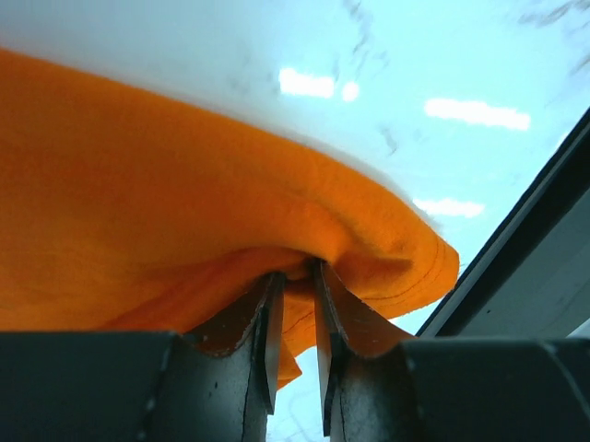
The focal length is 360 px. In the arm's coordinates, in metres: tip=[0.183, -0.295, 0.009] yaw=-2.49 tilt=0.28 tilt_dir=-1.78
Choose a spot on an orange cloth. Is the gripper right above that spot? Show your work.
Orange cloth: at (148, 204)
Where the gripper would land: (296, 267)
Error right in the picture ≈ -0.047 m
Error up in the picture ≈ 0.042 m
Picture right, in the arm's axes = (cos(yaw), sin(yaw)) = (cos(-2.49), sin(-2.49)) = (-0.795, -0.606)
Picture up, in the arm's axes = (-sin(yaw), cos(yaw)) = (0.606, -0.795)
Move = error right × picture right + error up × picture up = -0.047 × (-0.795, -0.606) + 0.042 × (0.606, -0.795) = (0.063, -0.005) m
New position = tip + move = (0.183, -0.295) + (0.063, -0.005) = (0.246, -0.300) m
Length of the move = √(0.063² + (-0.005)²) = 0.063 m
Lined up (within 0.02 m)? 0.063 ≥ 0.02, so no
